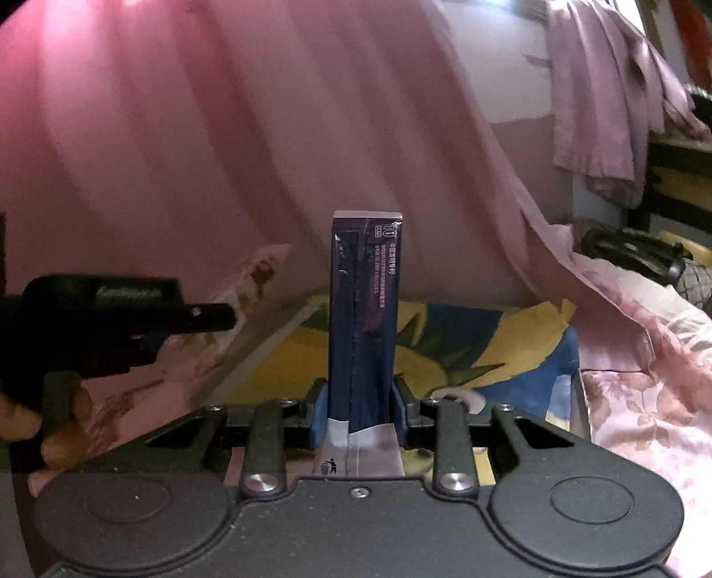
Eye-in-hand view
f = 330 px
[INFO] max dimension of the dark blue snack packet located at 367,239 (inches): 3.2
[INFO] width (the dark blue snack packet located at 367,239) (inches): 1.0
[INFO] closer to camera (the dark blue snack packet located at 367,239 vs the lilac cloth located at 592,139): dark blue snack packet
